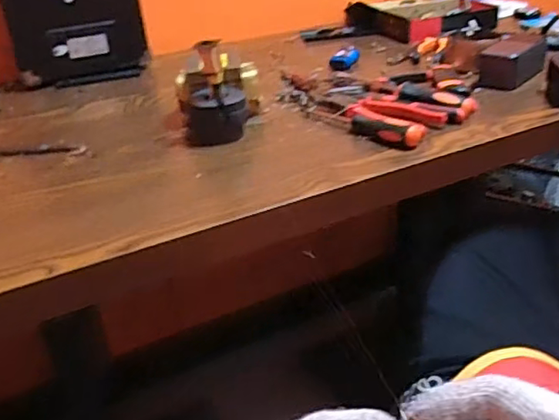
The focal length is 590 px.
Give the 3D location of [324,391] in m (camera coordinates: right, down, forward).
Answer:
(0.105, 0.426, 1.378)

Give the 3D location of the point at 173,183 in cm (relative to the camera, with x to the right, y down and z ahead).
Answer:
(-11.1, -2.8, 62.2)

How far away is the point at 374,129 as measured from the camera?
67.2cm

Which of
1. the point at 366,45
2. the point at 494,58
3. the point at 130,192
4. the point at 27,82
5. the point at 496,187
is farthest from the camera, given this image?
the point at 496,187

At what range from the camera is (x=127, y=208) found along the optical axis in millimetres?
578

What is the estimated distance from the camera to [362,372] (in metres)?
1.377

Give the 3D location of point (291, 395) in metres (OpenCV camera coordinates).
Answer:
(0.027, 0.432, 1.372)

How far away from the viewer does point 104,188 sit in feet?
2.033

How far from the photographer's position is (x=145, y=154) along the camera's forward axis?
2.272 ft

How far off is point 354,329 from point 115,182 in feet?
2.839

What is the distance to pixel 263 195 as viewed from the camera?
0.582 metres

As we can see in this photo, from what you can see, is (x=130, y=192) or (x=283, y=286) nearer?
(x=130, y=192)

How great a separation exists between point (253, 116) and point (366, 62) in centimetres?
31.2

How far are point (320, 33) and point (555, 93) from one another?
525 millimetres

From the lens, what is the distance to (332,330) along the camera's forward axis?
137.5 cm

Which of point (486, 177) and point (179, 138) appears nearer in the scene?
point (179, 138)

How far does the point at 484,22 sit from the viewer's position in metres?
1.041

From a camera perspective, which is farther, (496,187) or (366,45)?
(496,187)

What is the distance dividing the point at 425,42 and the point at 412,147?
0.398 metres

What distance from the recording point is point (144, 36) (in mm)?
984

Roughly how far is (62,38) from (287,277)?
0.685m

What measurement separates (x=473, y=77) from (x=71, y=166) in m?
0.554

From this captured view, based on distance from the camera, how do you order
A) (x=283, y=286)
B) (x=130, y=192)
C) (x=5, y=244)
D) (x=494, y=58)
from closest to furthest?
(x=5, y=244)
(x=130, y=192)
(x=494, y=58)
(x=283, y=286)
